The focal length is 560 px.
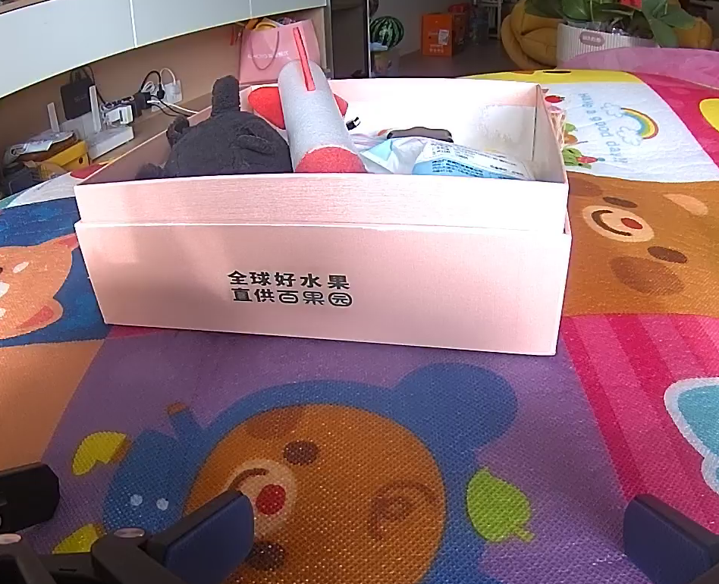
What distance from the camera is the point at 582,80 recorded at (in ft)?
1.745

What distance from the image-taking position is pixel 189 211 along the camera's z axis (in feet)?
0.675

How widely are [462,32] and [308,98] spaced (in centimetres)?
462.1

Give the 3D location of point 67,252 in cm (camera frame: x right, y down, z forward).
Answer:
(-18.9, -3.0, 32.9)

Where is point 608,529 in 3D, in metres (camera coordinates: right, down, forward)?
(0.068, 0.065, 0.135)

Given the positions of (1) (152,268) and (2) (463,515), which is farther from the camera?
(1) (152,268)

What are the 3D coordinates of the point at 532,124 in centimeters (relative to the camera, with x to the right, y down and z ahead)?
(10.0, -10.3, 31.8)

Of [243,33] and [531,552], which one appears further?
[243,33]

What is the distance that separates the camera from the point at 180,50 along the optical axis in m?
1.925

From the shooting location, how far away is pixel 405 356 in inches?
8.23

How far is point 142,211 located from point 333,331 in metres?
0.090

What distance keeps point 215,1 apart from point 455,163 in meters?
1.756

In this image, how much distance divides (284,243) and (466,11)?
506.1 centimetres

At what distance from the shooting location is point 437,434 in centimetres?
17.4

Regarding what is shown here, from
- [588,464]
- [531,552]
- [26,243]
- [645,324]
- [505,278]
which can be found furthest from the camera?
[26,243]

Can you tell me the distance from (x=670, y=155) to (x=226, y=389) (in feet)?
1.292

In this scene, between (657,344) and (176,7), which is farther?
(176,7)

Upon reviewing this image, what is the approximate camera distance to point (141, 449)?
178 mm

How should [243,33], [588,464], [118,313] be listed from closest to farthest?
[588,464] → [118,313] → [243,33]

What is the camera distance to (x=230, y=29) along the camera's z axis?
6.908ft

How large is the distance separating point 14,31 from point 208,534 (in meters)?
1.380

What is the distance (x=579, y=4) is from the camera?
1048 mm

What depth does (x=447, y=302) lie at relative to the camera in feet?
0.652
